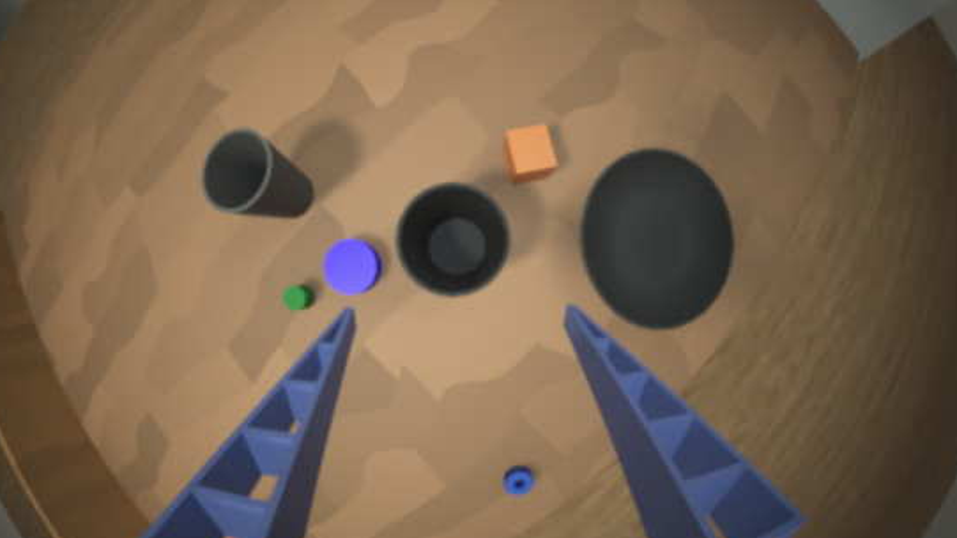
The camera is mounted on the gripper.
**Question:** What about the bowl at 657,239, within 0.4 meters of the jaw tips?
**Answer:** Yes.

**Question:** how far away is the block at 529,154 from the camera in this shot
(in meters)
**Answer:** 0.297 meters.

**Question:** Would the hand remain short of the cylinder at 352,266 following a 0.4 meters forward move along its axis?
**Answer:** No.

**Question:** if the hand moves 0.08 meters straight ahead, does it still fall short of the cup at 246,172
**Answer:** Yes.

